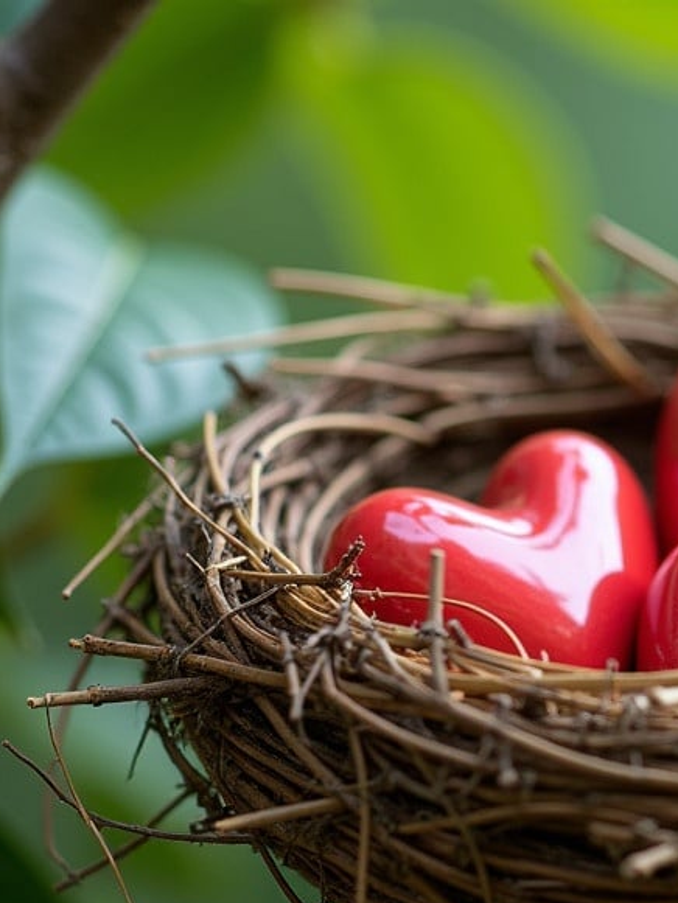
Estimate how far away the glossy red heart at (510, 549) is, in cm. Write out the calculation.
Opposite edges: (324, 553), (659, 555)
True size ~ 3.8 cm
Apparent size = sqrt((659 - 324)**2 + (555 - 553)**2) = 335 px
Focal length ~ 4470 px
Depth = focal length * true size / apparent size = 4470 * 3.8 / 335 = 50.7 cm
